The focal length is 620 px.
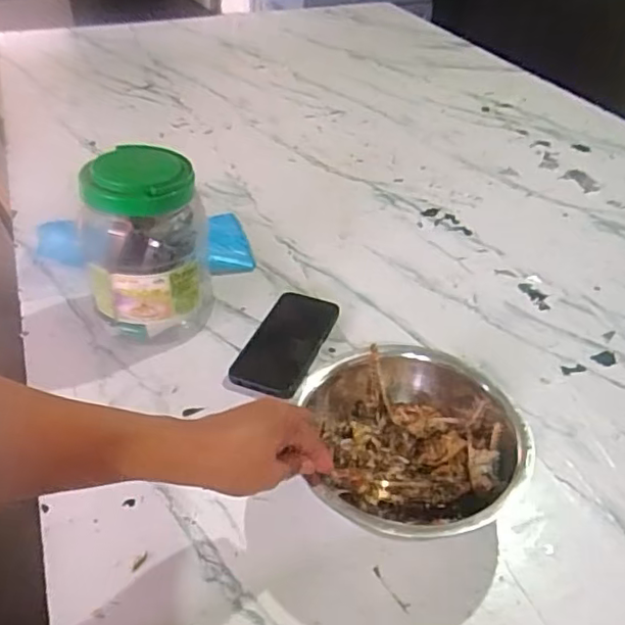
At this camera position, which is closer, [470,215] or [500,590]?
[500,590]

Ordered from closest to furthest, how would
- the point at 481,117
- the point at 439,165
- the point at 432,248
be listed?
the point at 432,248 < the point at 439,165 < the point at 481,117

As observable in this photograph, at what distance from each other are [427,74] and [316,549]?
1.42 m

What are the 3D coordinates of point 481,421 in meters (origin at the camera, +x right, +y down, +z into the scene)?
(0.166, 0.107, 0.607)

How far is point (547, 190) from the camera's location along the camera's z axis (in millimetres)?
1105

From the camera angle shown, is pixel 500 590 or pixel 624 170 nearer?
pixel 500 590

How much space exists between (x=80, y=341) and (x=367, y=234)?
17.59 inches

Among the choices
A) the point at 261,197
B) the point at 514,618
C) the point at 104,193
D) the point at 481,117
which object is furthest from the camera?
the point at 481,117

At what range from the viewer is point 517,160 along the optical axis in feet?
3.89

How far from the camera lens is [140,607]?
49.6cm

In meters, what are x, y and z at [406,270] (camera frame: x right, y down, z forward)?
(0.135, -0.061, 0.883)

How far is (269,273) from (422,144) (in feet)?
1.73

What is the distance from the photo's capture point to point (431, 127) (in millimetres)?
1313

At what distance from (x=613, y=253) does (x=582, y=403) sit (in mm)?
360

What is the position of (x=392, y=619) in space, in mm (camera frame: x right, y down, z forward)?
(65, 247, 499)

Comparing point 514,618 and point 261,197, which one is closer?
point 514,618

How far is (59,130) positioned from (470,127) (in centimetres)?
85.6

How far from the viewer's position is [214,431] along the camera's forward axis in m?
0.44

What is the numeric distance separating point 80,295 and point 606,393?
0.65 meters

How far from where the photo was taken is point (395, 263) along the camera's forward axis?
89.6cm

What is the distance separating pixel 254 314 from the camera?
0.79 m

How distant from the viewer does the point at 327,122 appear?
1324 millimetres

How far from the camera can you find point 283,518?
0.57 metres
